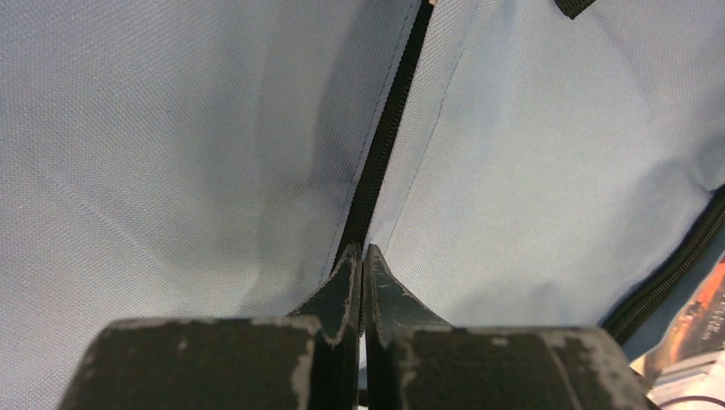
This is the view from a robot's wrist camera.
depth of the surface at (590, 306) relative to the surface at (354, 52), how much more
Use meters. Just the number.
0.144
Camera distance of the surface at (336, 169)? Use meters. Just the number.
0.168
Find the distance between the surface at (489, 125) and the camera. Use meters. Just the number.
0.185
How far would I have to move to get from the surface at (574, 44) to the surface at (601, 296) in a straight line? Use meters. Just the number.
0.206
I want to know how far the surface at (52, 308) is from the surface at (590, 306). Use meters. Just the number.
0.338
